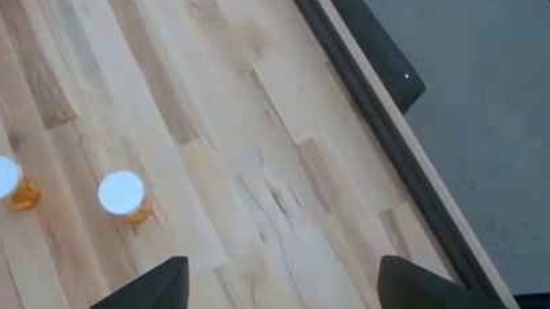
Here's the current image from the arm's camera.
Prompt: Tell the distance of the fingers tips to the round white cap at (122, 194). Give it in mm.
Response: 346 mm

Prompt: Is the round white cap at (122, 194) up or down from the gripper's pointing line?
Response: down

